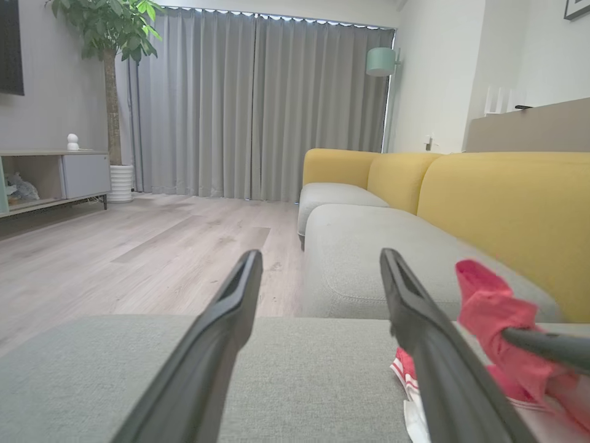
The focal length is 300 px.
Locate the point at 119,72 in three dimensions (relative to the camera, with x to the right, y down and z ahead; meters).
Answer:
(-1.882, -1.603, 3.372)

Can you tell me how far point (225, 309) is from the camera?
7.7 centimetres

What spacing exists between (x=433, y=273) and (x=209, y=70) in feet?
11.65

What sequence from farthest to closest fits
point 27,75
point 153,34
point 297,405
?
point 153,34 > point 27,75 > point 297,405

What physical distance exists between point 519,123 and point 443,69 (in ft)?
3.32

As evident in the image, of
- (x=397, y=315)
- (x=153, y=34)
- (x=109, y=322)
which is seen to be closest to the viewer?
(x=397, y=315)

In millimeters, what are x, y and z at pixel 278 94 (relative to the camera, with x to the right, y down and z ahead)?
(-180, -1442, 3484)

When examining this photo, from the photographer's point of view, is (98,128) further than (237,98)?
No

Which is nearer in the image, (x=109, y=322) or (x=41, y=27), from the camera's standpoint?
(x=109, y=322)

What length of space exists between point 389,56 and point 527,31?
1.45 meters

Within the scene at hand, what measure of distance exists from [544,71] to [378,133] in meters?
2.15

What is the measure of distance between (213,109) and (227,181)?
81.8cm

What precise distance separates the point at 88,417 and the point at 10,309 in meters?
1.18

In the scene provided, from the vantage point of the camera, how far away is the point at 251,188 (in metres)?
3.69

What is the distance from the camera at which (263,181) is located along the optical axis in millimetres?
3676

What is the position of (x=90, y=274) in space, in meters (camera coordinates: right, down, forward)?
(-0.931, 0.243, 1.407)

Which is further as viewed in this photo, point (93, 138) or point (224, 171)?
point (224, 171)

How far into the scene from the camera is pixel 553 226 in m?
0.69

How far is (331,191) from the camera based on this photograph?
212.9 cm

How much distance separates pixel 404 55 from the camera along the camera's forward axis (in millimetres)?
2949

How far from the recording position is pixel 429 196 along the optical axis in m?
1.48

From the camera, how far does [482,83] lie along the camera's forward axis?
164.7 centimetres

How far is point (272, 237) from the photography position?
2152 mm
